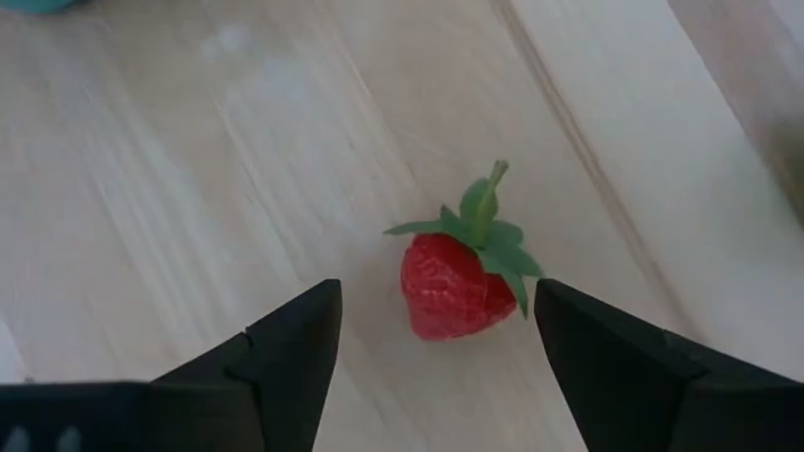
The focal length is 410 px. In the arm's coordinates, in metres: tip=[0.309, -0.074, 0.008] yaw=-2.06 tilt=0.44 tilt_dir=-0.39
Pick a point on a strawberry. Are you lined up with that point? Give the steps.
Strawberry: at (459, 279)
Spot straight below the gripper: (442, 300)
Error right in the picture ~ 0.003 m
Error up in the picture ~ 0.006 m
Picture right, in the arm's axes = (cos(yaw), sin(yaw)) = (cos(-2.06), sin(-2.06)) = (-0.470, -0.883)
Picture up, in the arm's axes = (-sin(yaw), cos(yaw)) = (0.883, -0.470)
Move = error right * picture right + error up * picture up = 0.003 * (-0.470, -0.883) + 0.006 * (0.883, -0.470) = (0.004, -0.005) m
New position = tip + move = (0.309, -0.074) + (0.004, -0.005) = (0.313, -0.079) m
Length of the move = sqrt(0.004**2 + (-0.005)**2) = 0.006 m
Lined up (within 0.02 m)? 0.006 < 0.02, so yes
